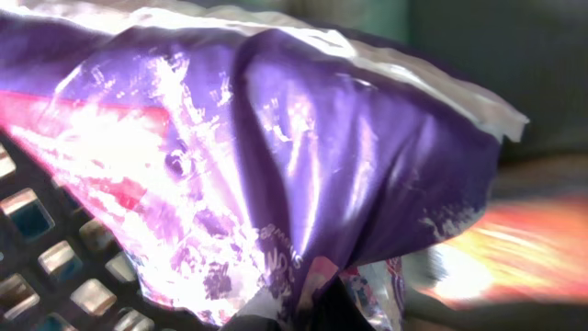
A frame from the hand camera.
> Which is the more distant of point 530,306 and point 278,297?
Point 530,306 sits farther back.
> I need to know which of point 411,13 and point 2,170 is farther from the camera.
point 2,170
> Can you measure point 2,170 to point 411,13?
Estimated: 18.8 cm.
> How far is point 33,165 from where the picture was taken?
Looks like 14.3 cm.
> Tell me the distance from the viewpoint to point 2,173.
About 13.4 cm.
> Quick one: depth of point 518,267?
Its depth is about 13.9 cm.
